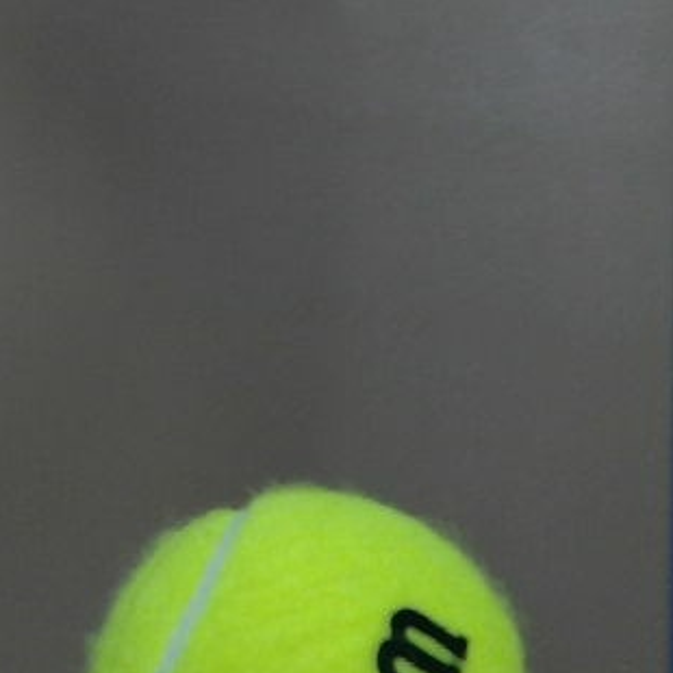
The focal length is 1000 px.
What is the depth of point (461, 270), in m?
0.38
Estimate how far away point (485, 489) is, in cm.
36.0
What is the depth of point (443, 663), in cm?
13.6
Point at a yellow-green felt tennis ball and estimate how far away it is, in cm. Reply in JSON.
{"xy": [307, 606], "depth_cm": 13.6}
